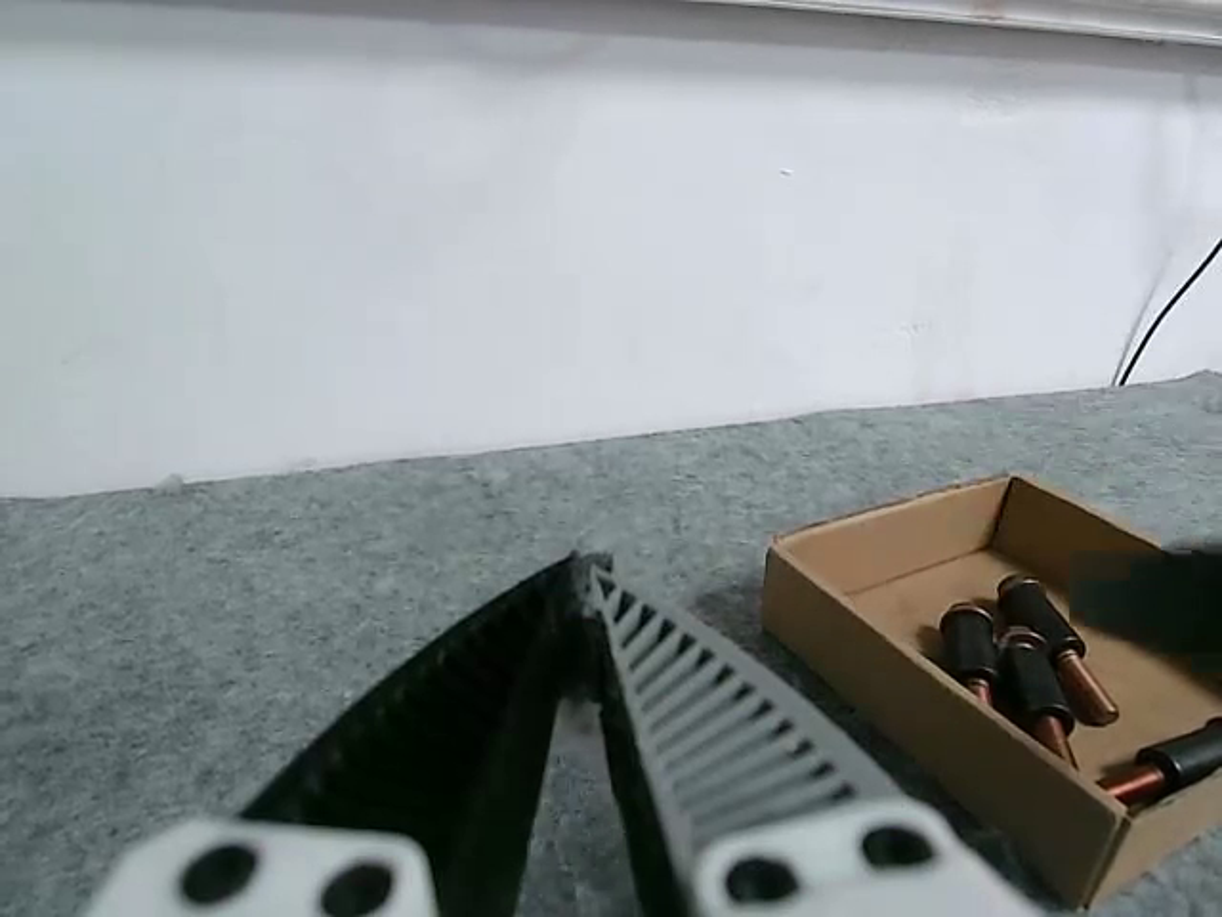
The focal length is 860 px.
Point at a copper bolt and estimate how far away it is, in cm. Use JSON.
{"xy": [1093, 702], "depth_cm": 31.9}
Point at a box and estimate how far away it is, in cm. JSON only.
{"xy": [833, 610], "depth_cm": 31.7}
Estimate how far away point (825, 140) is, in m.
0.488
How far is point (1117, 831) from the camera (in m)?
0.233
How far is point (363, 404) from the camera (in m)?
0.462
